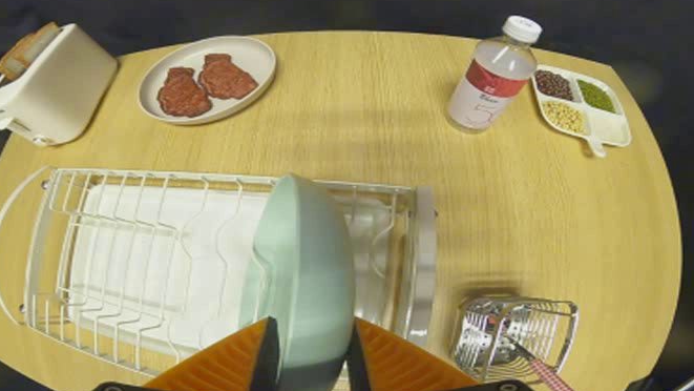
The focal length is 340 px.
- What's the camera's distance to the spot at (90, 184) (inches)?
- 14.5 inches
- Let me know the depth of the spot at (174, 21). (Unit: inches)
- 17.9 inches
- Give me the depth of the spot at (561, 131). (Unit: inches)
- 15.2 inches
- Distance, the spot at (561, 131) to the spot at (174, 21) (inches)?
- 24.2 inches
- What's the depth of the spot at (353, 61) in this frame (inches)?
- 16.8 inches
- Is the spot at (547, 73) farther from the camera than the spot at (293, 347)? (yes/no)
- yes
- Are the camera and the spot at (114, 152) separated by more than 30 inches? (yes/no)
- no
- Quick check: how far is the spot at (353, 61) from the spot at (293, 347) (inches)?
- 16.4 inches
